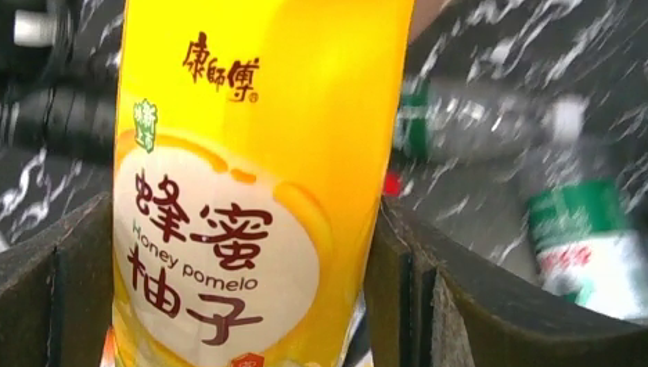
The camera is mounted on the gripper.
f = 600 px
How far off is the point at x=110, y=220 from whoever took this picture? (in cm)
roughly 12.8 cm

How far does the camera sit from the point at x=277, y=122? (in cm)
roughly 9.4 cm

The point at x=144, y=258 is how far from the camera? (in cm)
roughly 11.5 cm

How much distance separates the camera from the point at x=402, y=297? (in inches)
roughly 4.4 in

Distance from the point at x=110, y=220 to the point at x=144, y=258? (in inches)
roughly 0.7 in

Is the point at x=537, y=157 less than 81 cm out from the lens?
yes

